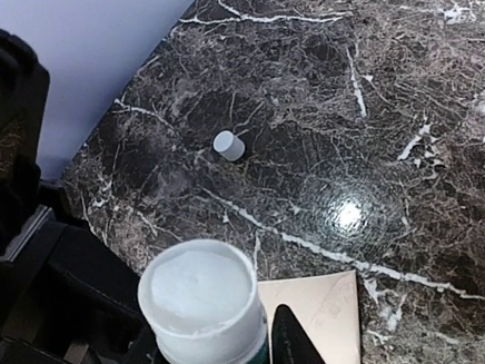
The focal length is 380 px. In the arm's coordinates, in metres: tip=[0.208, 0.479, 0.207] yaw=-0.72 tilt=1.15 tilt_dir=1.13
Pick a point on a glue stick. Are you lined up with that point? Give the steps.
Glue stick: pixel (198, 293)
Spot straight below the gripper: (369, 339)
Gap right in the image ≈ 0.016 m, after correcting for the viewing angle (in raw pixels, the point is left of the landing spot)
Gap up in the image ≈ 0.000 m
Image right, in the arm's axes = (cos(yaw), sin(yaw)) = (cos(-0.72), sin(-0.72)) = (0.752, -0.659)
Image up, in the arm's axes = (-sin(yaw), cos(yaw)) = (0.659, 0.752)
Move = gap right * image right + gap up * image up = 0.016 * (0.752, -0.659) + 0.000 * (0.659, 0.752) = (0.012, -0.011) m
Target = tip + move = (0.208, 0.479) + (0.012, -0.011) = (0.220, 0.468) m
Distance to move = sqrt(0.012^2 + (-0.011)^2) = 0.016 m
Lined up (within 0.02 m)? 0.016 < 0.02, so yes
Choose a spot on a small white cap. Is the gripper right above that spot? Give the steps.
Small white cap: pixel (229, 146)
Spot straight below the gripper: (369, 339)
Gap right in the image ≈ -0.100 m
Gap up in the image ≈ 0.189 m
Image right, in the arm's axes = (cos(yaw), sin(yaw)) = (cos(-0.72), sin(-0.72)) = (0.752, -0.659)
Image up, in the arm's axes = (-sin(yaw), cos(yaw)) = (0.659, 0.752)
Move = gap right * image right + gap up * image up = -0.100 * (0.752, -0.659) + 0.189 * (0.659, 0.752) = (0.049, 0.208) m
Target = tip + move = (0.208, 0.479) + (0.049, 0.208) = (0.257, 0.687) m
Distance to move = sqrt(0.049^2 + 0.208^2) = 0.214 m
Lined up (within 0.02 m)? 0.214 >= 0.02, so no
